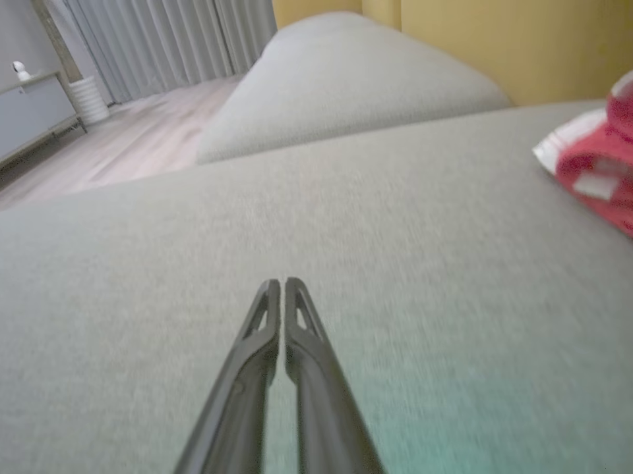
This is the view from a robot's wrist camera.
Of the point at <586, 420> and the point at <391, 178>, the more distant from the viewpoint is the point at <391, 178>.
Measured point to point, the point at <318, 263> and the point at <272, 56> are 116.6 centimetres apart.
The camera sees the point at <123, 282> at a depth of 21.3 centimetres.
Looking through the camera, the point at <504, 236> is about 19.7 centimetres away.
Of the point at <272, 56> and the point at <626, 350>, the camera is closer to the point at <626, 350>.
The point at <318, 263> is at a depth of 19.9 centimetres.
